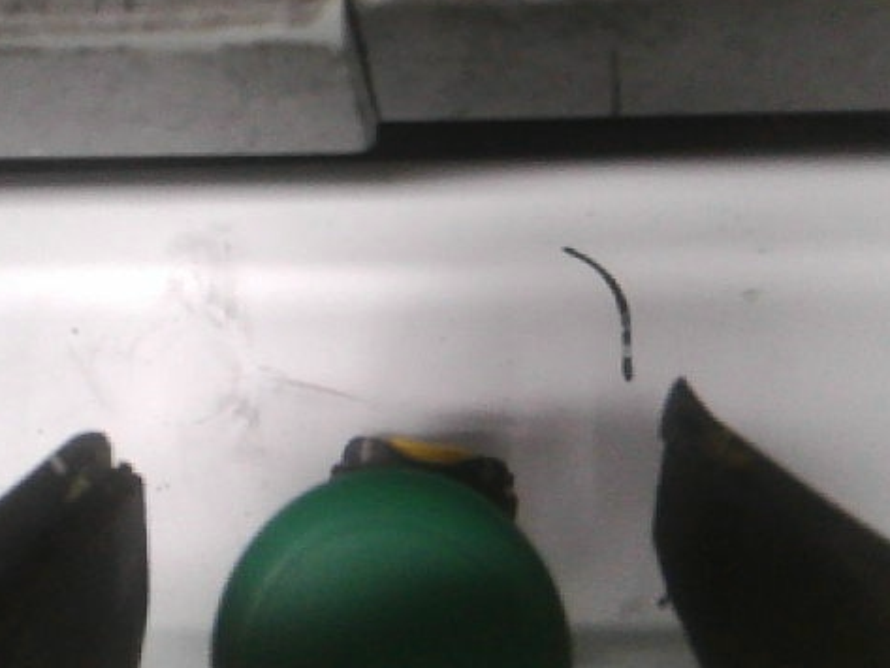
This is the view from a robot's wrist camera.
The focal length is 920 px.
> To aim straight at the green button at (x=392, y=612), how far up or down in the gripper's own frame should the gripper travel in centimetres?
In the end effector's frame, the green button at (x=392, y=612)'s up/down displacement from the approach line is 0.1 centimetres down.
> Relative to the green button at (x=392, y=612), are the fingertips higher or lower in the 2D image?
In the 2D image, the fingertips appear higher than the green button at (x=392, y=612).
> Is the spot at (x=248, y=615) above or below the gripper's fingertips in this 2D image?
The spot at (x=248, y=615) appears below the gripper's fingertips in the 2D image.
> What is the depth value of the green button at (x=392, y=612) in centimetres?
In this image, the depth of the green button at (x=392, y=612) is roughly 9.9 centimetres.
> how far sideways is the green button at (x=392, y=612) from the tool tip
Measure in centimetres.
The sideways correction needed to align the end effector with the green button at (x=392, y=612) is 0.1 centimetres to the left.
